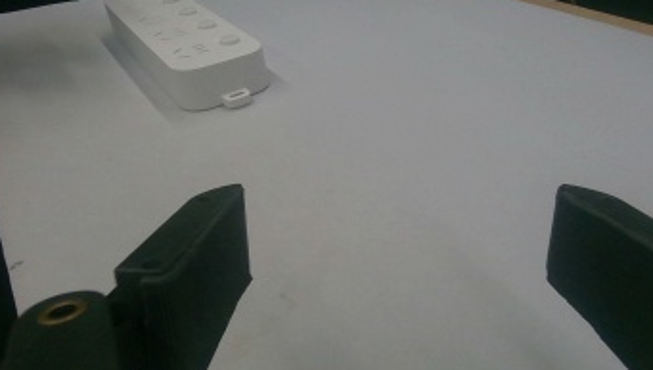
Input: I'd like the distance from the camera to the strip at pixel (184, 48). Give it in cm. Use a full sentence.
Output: The z-distance from the camera to the strip at pixel (184, 48) is 30.1 cm.
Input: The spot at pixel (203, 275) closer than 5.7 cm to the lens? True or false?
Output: False.
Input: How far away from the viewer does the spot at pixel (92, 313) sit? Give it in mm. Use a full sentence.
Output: The spot at pixel (92, 313) has a depth from the camera of 62 mm.
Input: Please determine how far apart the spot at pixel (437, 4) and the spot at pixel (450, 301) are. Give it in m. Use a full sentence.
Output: The 3D distance between the spot at pixel (437, 4) and the spot at pixel (450, 301) comes to 0.393 m.
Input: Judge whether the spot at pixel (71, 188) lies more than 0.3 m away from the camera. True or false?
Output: False.
